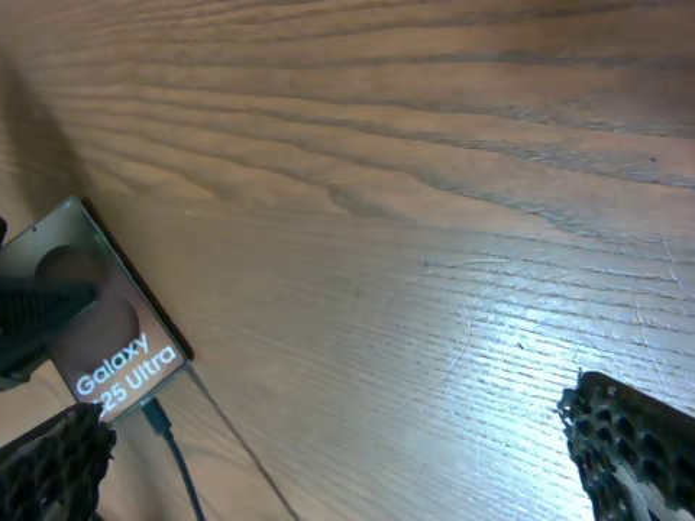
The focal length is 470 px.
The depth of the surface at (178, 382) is 0.33 m.
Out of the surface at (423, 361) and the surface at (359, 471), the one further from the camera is the surface at (359, 471).
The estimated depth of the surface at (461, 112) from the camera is 0.17 m.
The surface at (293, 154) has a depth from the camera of 0.22 m.
